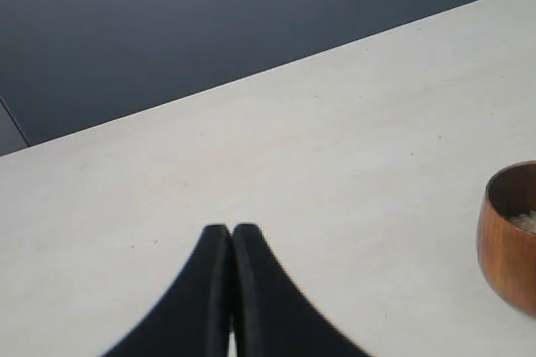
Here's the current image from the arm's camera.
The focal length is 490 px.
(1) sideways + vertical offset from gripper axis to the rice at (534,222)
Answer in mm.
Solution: 195mm to the right and 95mm down
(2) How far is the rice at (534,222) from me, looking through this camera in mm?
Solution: Roughly 318mm
